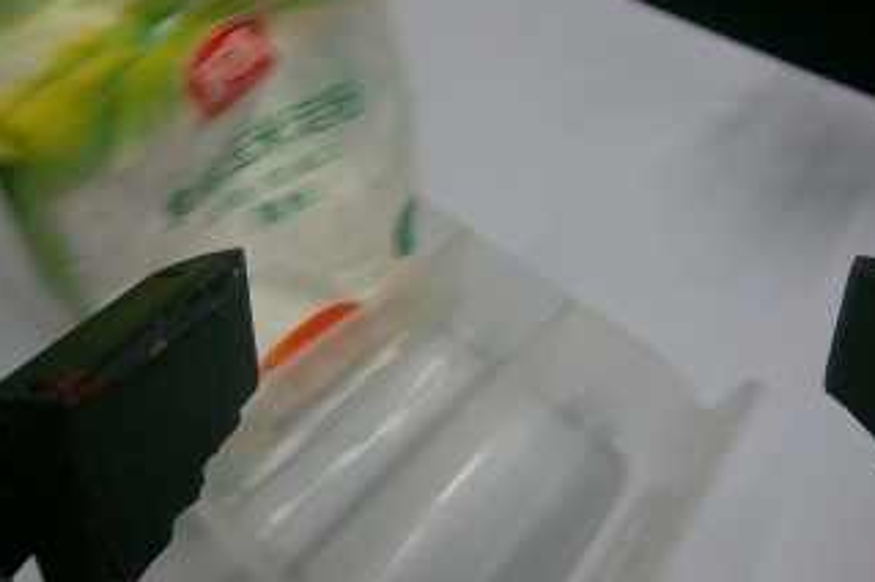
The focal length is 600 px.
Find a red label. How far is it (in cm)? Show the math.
Position in the image: (231, 59)
Endpoints: (204, 38), (248, 87)
Size in the image = sqrt((248 - 204)**2 + (87 - 38)**2) = 66 px
True size ~ 1.6 cm
Depth = focal length * true size / size in the image = 600 * 1.6 / 66 = 14.5 cm
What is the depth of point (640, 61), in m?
0.509
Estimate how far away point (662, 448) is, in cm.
25.4
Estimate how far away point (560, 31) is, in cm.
52.8
